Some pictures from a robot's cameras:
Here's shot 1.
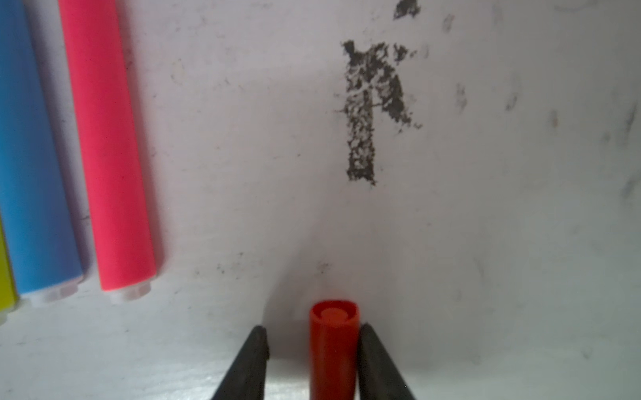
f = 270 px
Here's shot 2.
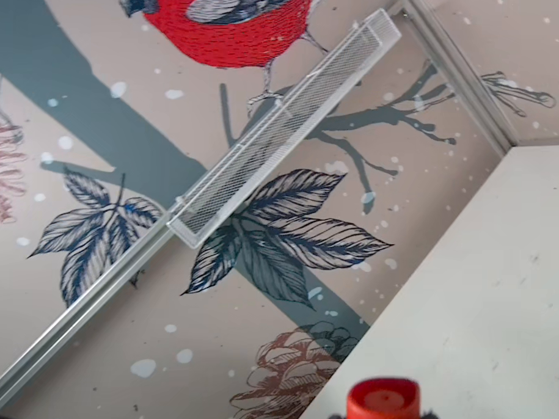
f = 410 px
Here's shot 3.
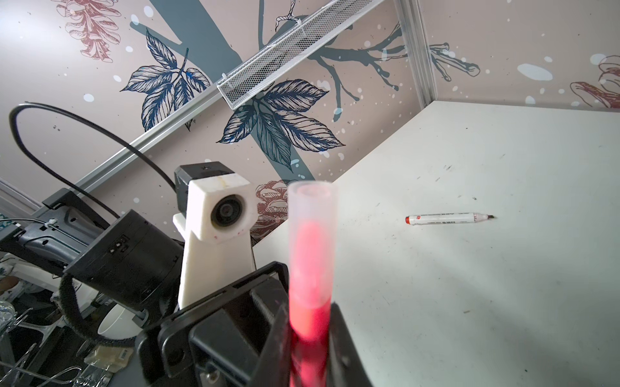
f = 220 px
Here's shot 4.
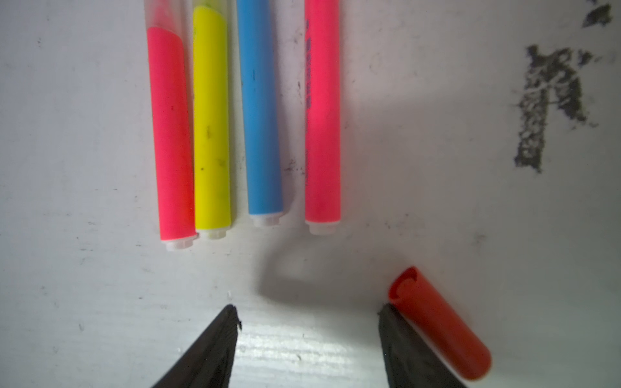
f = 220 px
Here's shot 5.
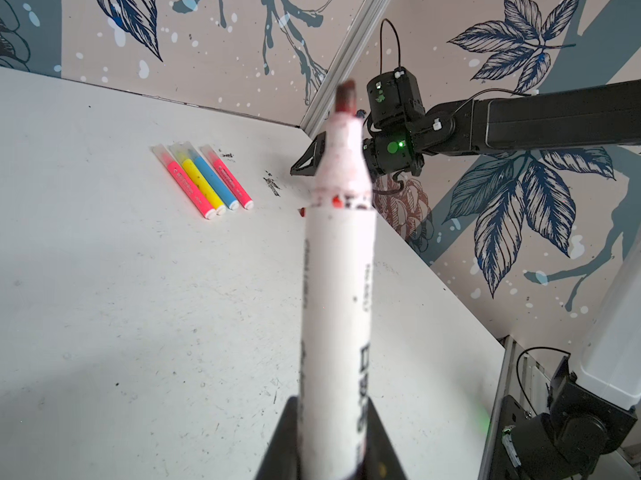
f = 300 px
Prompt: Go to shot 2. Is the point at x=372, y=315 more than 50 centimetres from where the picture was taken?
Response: yep

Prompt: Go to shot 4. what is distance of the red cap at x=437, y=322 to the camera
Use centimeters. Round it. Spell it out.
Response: nine centimetres

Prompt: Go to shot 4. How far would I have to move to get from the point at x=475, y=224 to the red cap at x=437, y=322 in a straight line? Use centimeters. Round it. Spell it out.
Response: four centimetres

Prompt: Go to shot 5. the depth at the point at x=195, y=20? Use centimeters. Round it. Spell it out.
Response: fifty-four centimetres

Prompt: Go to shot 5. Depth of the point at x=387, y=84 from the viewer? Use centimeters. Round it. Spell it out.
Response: forty-two centimetres

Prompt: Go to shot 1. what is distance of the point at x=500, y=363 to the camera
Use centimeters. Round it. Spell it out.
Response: ten centimetres

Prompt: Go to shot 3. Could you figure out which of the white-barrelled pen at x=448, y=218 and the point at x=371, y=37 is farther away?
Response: the point at x=371, y=37

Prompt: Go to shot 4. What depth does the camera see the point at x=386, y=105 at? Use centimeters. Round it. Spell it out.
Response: ten centimetres

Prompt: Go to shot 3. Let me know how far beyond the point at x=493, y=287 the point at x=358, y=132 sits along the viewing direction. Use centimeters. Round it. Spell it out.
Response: forty-one centimetres

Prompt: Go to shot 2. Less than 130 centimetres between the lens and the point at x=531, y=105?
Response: yep

